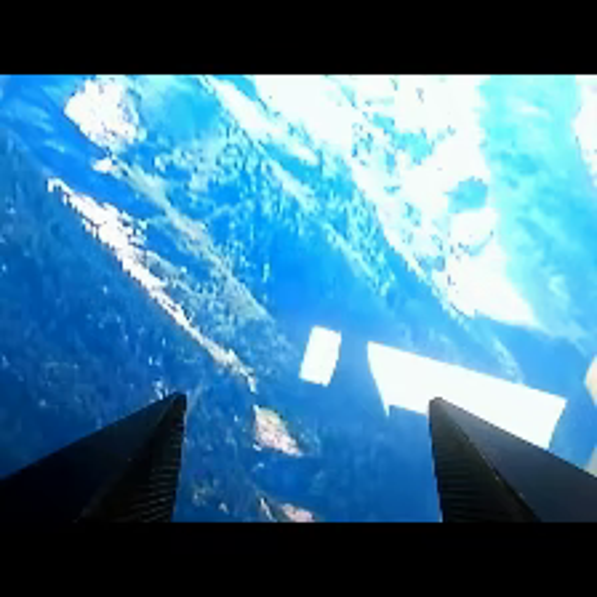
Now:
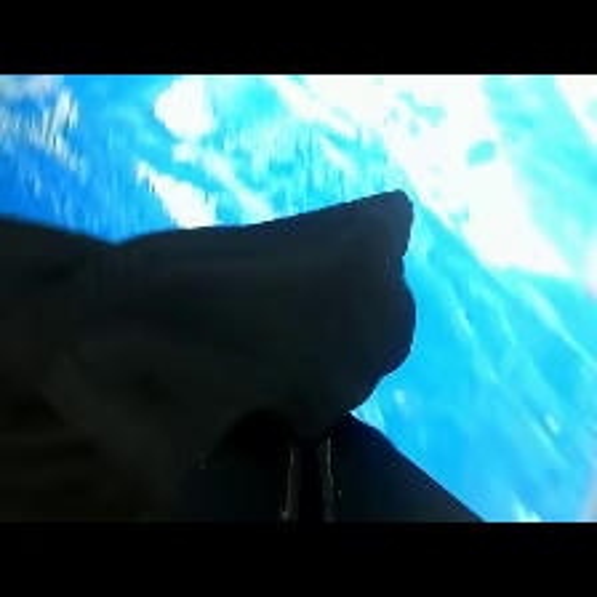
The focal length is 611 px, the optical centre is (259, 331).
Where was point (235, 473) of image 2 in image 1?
on the gripper
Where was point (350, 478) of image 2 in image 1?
on the gripper
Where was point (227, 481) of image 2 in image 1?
on the gripper
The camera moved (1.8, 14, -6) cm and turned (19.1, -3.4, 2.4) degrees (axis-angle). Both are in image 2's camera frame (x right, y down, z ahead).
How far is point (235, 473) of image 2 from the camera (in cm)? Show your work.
Match in image 1: it moves with the camera, so can't triangulate
Depth by eye ≈ 12.1 cm
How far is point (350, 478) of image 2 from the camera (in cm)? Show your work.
Match in image 1: it moves with the camera, so can't triangulate
Depth by eye ≈ 12.2 cm
